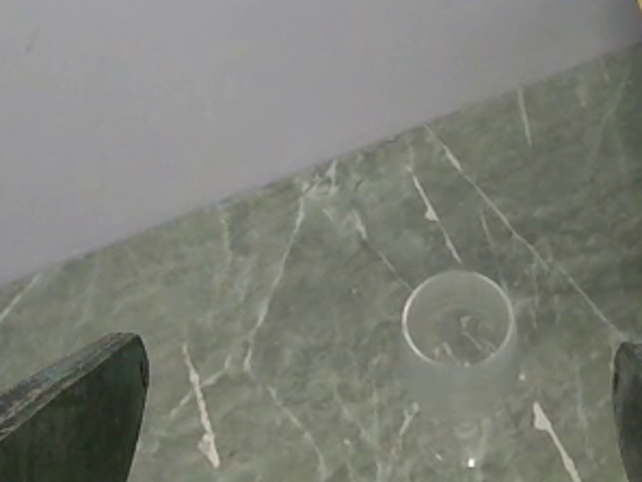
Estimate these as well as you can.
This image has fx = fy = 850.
Question: Range to the point at (61, 290)?
1) 71 centimeters
2) 39 centimeters
Answer: 1) 71 centimeters

Question: Let me check the distance from the point at (31, 176) to the point at (331, 459).
1) 30 centimeters
2) 14 centimeters
Answer: 1) 30 centimeters

Question: what depth is the point at (253, 70) at
1) 63 centimeters
2) 32 centimeters
3) 16 centimeters
Answer: 1) 63 centimeters

Question: The point at (178, 7) is how far from the camera?
1) 35 centimeters
2) 57 centimeters
3) 21 centimeters
Answer: 2) 57 centimeters

Question: How long would a straight line from the point at (178, 7) to the point at (253, 70) be?
1) 8 centimeters
2) 12 centimeters
3) 6 centimeters
Answer: 1) 8 centimeters

Question: If you measured straight from the point at (61, 290) to the point at (545, 372) with a ruler, what would you get?
1) 187 centimeters
2) 86 centimeters
3) 39 centimeters
Answer: 3) 39 centimeters

Question: What is the depth value of the point at (602, 364)?
1) 40 centimeters
2) 19 centimeters
3) 59 centimeters
4) 27 centimeters
Answer: 3) 59 centimeters

Question: In this picture, how far from the camera is the point at (331, 459)?
1) 59 centimeters
2) 38 centimeters
Answer: 1) 59 centimeters

